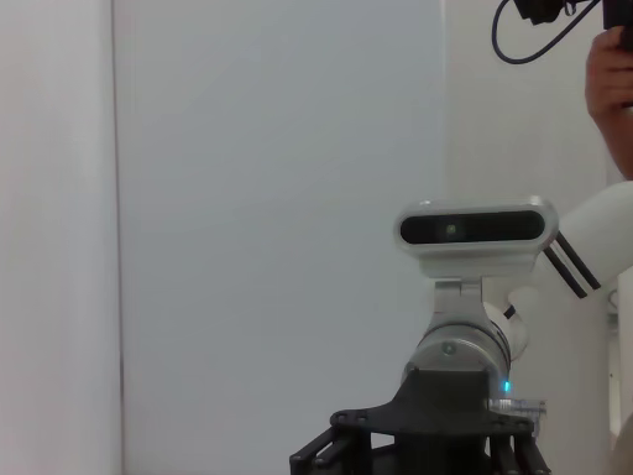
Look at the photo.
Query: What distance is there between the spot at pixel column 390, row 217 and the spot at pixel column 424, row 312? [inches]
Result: 4.4
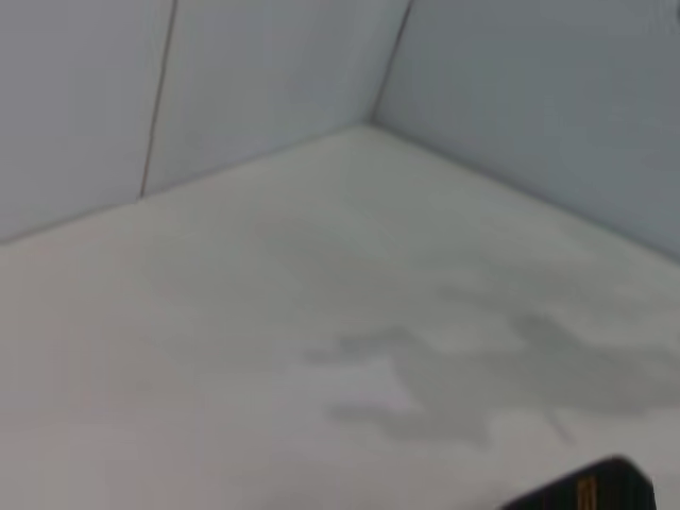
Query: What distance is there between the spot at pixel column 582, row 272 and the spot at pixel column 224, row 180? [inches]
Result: 12.5
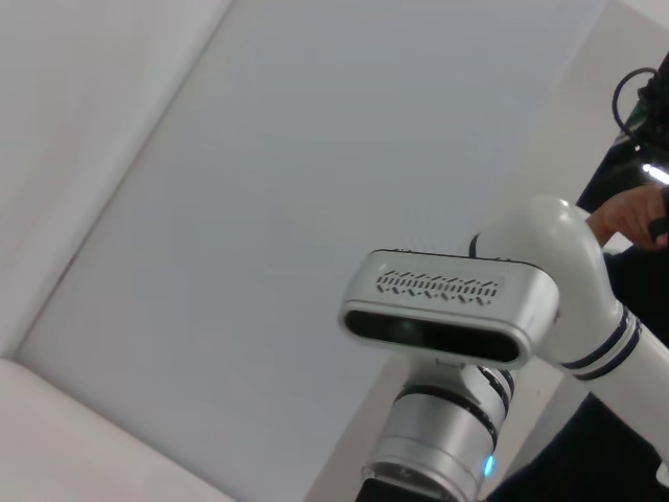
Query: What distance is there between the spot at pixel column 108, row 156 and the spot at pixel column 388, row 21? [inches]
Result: 13.9
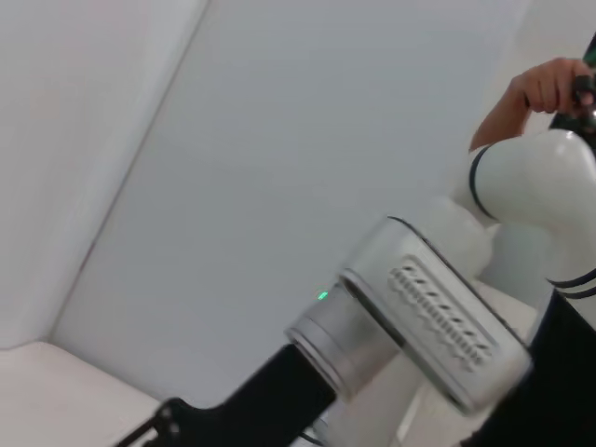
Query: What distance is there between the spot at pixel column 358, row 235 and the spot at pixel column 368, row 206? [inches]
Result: 1.6
